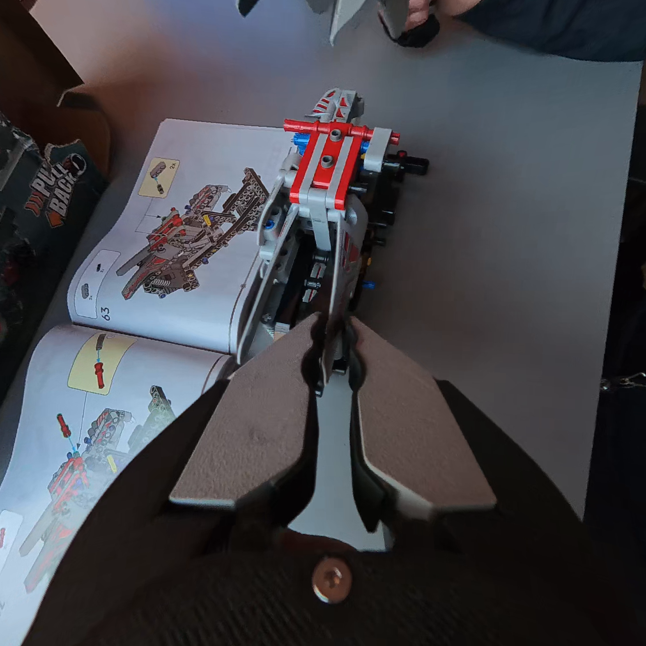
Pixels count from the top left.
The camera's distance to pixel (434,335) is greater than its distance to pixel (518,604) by 0.169m.
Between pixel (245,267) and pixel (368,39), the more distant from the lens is pixel (368,39).
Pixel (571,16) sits 0.254m from the camera.
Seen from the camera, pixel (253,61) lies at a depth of 0.320m.
